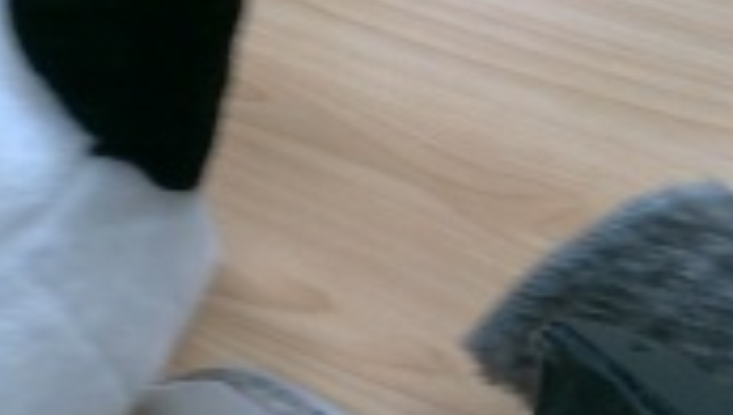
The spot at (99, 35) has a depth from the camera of 162 millimeters.
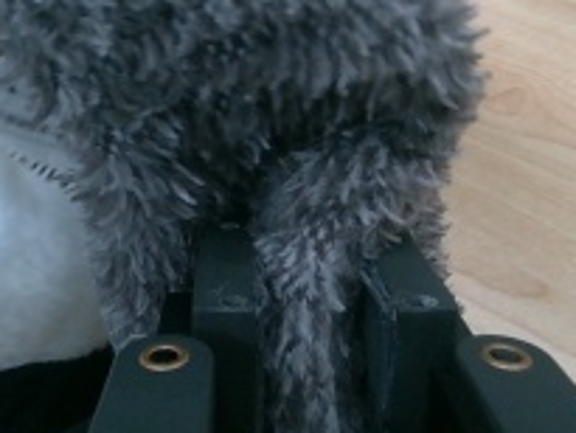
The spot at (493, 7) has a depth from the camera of 249 millimeters.
